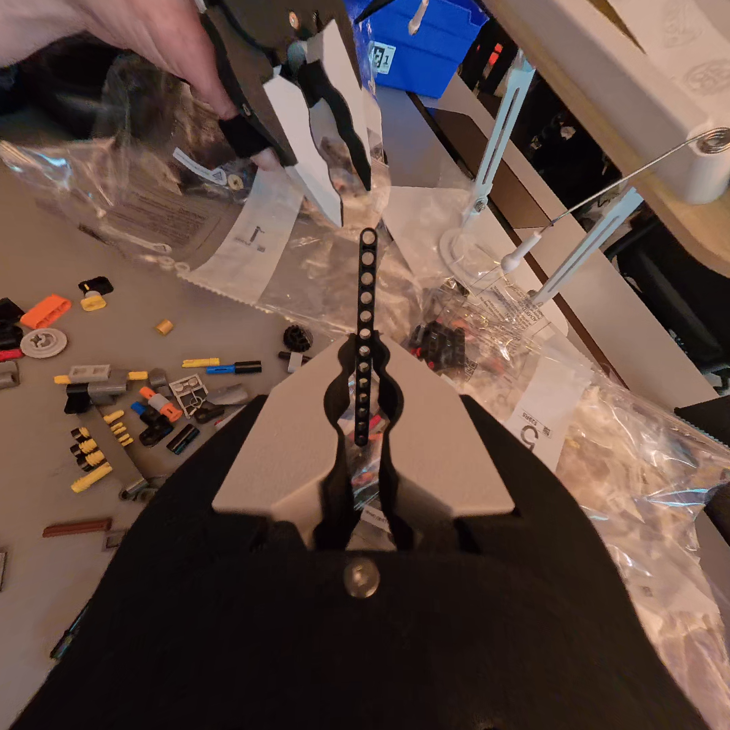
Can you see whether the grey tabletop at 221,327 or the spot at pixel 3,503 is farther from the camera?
grey tabletop at 221,327

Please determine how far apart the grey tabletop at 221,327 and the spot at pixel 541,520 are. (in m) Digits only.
0.208

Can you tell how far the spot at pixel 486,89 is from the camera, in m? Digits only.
2.058

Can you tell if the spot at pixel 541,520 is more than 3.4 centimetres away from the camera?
yes

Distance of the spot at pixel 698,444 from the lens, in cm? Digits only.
20.2

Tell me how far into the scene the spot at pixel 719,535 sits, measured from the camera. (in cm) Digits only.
27.8

